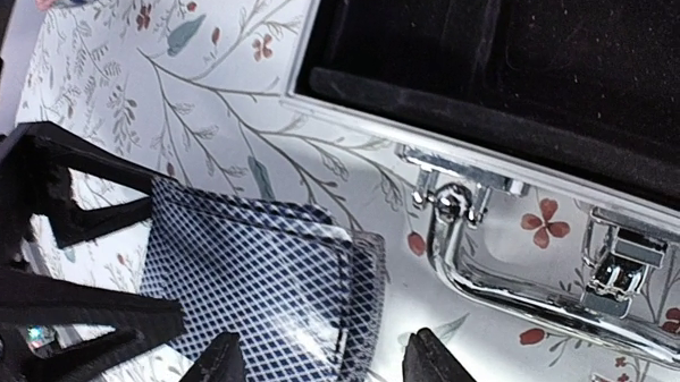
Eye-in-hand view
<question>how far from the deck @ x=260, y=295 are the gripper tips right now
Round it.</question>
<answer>3 cm</answer>
